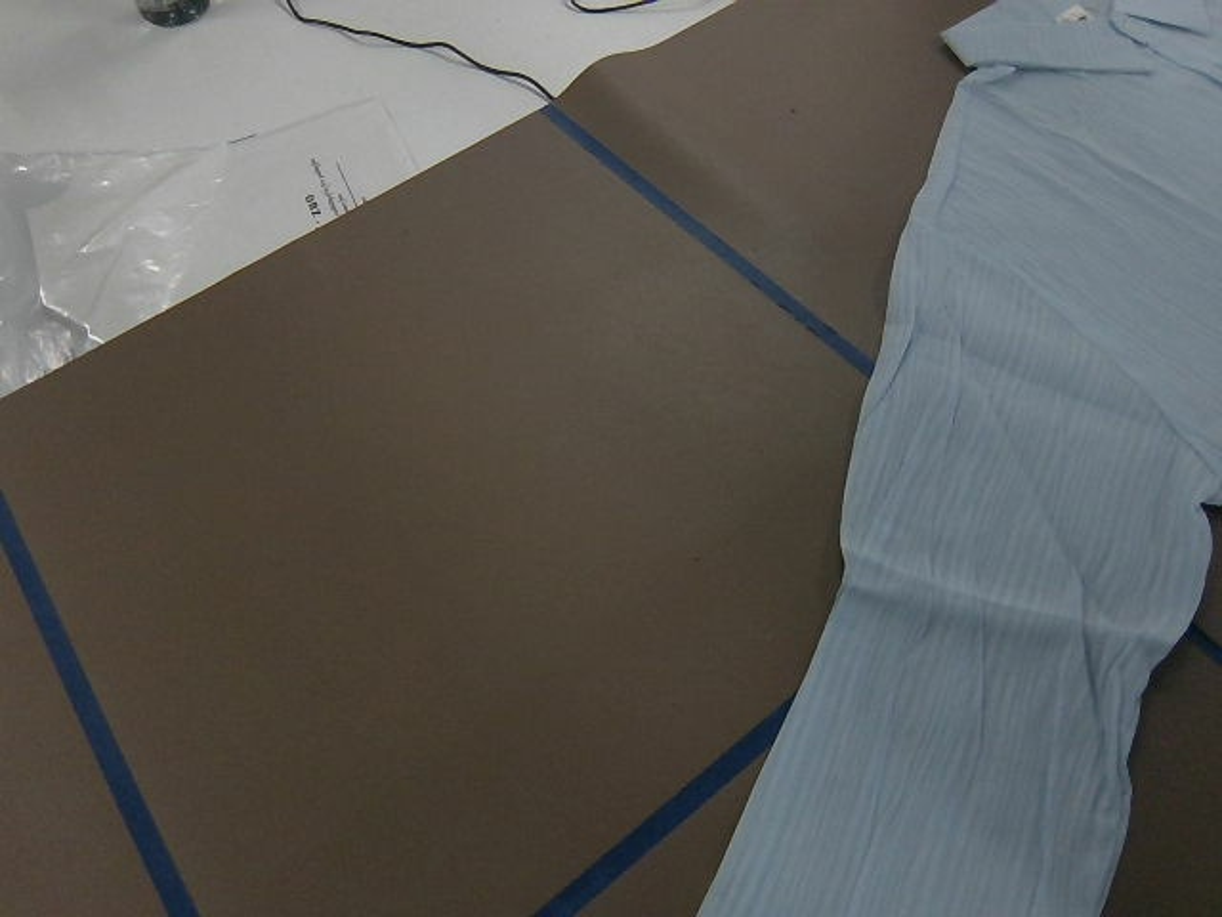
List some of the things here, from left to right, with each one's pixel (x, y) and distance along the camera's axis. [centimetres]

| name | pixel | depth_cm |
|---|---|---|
| clear plastic bag | [94, 245] | 66.1 |
| light blue shirt | [1037, 449] | 44.0 |

